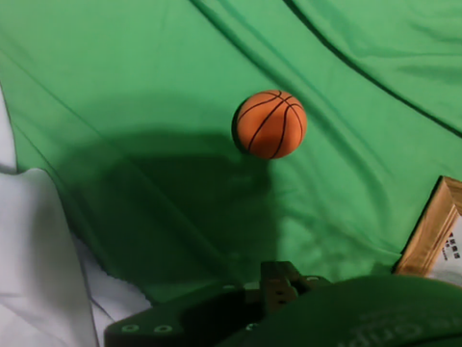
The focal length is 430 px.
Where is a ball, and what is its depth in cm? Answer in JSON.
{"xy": [270, 116], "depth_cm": 35.4}
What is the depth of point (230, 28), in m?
0.384
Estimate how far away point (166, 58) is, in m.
0.385
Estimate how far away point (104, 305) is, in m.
0.424
